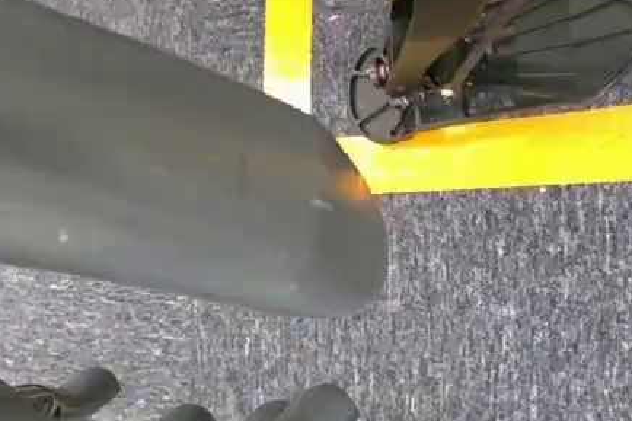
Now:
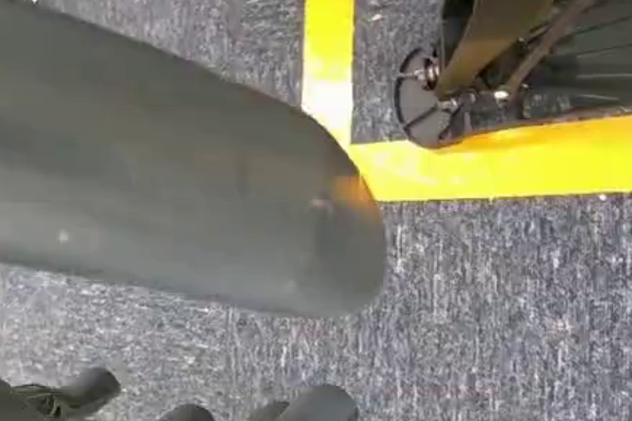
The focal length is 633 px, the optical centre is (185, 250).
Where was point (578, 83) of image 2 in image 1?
[519, 82]
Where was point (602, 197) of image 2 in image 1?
[542, 189]
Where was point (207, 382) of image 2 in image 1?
[174, 373]
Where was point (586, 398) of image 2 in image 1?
[528, 380]
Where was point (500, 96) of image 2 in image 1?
[446, 94]
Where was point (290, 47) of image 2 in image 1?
[251, 45]
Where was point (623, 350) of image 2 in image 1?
[561, 333]
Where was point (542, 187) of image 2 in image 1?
[487, 180]
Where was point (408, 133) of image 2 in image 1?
[362, 129]
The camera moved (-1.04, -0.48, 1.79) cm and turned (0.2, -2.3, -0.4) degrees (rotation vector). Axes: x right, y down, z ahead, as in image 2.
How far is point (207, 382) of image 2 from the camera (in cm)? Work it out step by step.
In image 1: (174, 373)
Lens distortion: small
Without the rotation = (174, 373) rotated by (-0.2, 2.3, 0.4) degrees = (199, 375)
Parallax in x = 199 - 207 = -8 px, too small to triangulate
Depth: about 78.6 cm
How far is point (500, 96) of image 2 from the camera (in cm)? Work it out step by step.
In image 1: (446, 94)
Lens distortion: small
Without the rotation = (446, 94) rotated by (-0.2, 2.3, 0.4) degrees = (477, 96)
Parallax in x = 477 - 500 = -23 px
Pixels from centre = 477 - 185 = 292 px
Depth = (focal length * move right - pixels from centre * move ahead) / parallax = (633 * (-1.04) - 292 * 1.79) / (-23) = (-658.32 - 522.68) / (-23) = -1181 / (-23) = 51.3 cm
